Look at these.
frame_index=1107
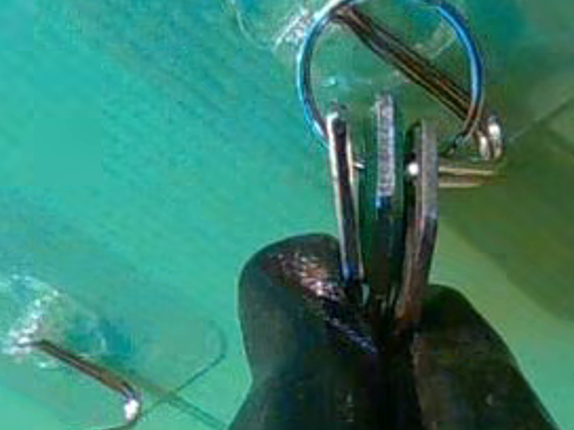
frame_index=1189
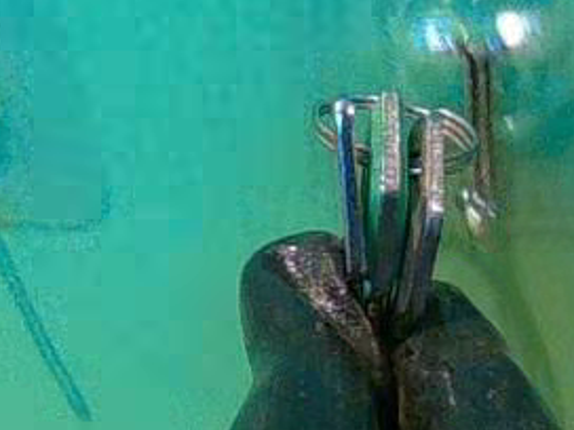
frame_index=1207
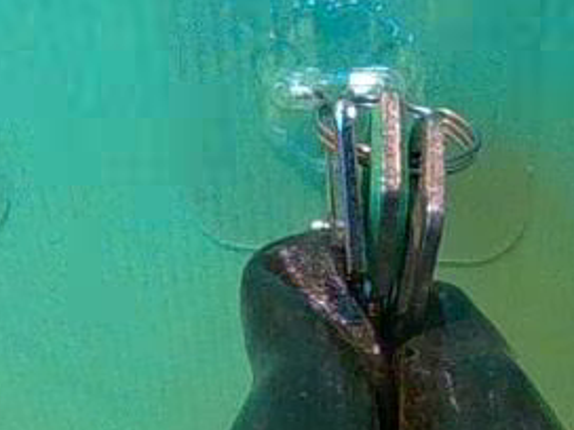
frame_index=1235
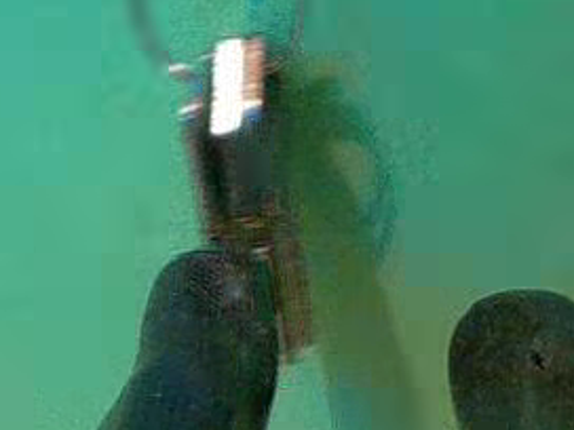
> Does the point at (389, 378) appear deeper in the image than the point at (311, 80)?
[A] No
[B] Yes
[B]
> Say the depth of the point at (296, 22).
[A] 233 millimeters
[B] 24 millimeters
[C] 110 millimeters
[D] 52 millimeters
[C]
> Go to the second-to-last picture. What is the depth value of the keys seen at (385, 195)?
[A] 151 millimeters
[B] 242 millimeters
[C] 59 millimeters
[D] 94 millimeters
[D]
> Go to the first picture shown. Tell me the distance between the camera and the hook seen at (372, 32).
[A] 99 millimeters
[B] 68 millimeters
[A]
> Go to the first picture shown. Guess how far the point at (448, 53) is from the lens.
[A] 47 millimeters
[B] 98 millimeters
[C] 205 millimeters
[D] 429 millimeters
[B]
